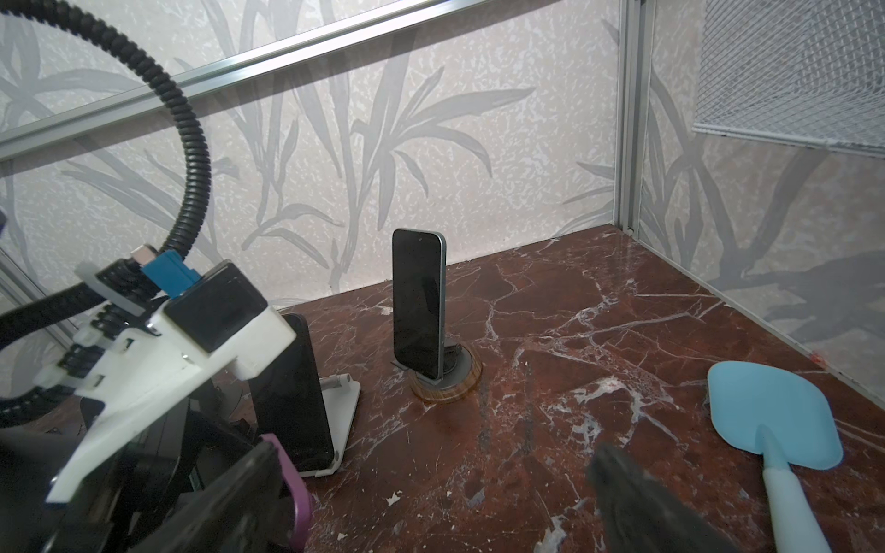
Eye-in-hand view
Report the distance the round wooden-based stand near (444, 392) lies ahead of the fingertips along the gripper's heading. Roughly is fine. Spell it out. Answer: Twenty centimetres.
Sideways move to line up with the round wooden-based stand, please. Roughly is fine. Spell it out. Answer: Two centimetres to the right.
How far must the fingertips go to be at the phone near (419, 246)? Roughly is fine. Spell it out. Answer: Twenty-three centimetres.
